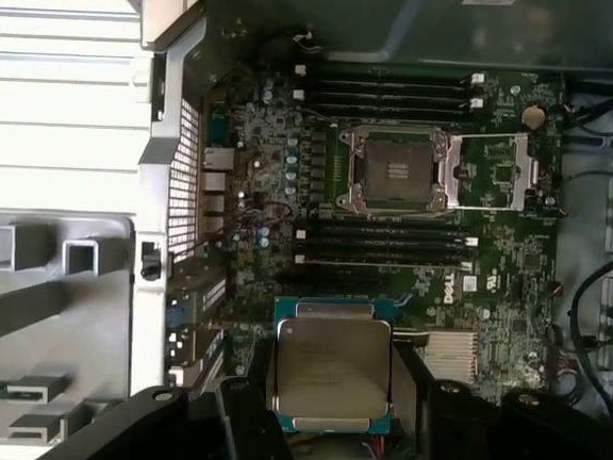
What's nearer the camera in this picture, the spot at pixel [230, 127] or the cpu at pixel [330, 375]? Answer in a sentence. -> Pretty sure it's the cpu at pixel [330, 375].
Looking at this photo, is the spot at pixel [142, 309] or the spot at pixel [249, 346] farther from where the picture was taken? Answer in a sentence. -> The farther one is the spot at pixel [249, 346].
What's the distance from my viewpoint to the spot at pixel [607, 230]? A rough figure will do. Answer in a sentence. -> I'd say 389 mm.
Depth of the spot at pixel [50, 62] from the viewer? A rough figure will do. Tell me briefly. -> 377 mm, roughly.
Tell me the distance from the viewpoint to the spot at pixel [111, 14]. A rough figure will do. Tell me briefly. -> 376 mm.
